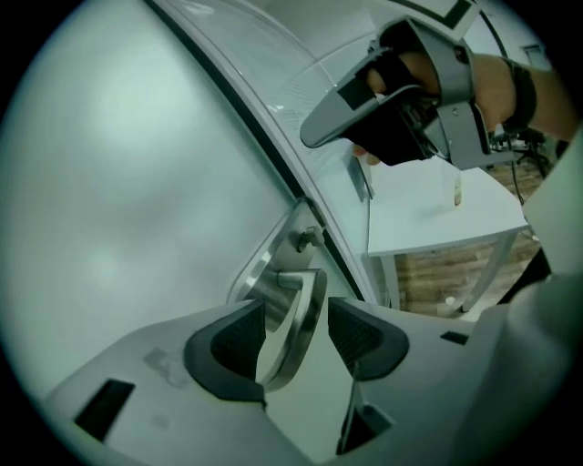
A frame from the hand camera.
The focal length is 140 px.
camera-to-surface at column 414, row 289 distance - 0.804 m
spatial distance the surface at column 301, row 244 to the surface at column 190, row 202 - 0.121 m
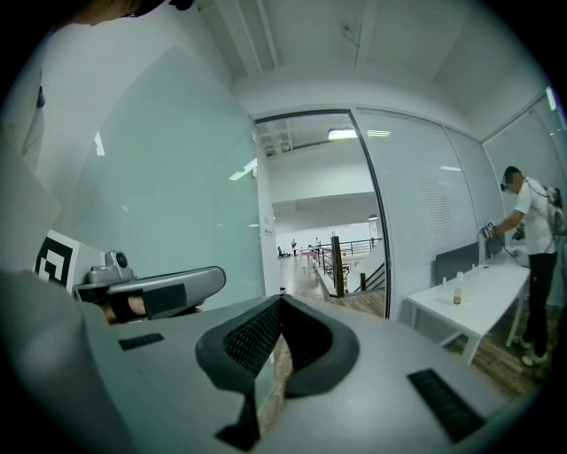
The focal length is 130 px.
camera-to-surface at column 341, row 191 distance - 2.515 m
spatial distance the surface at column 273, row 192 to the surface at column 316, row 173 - 0.994 m
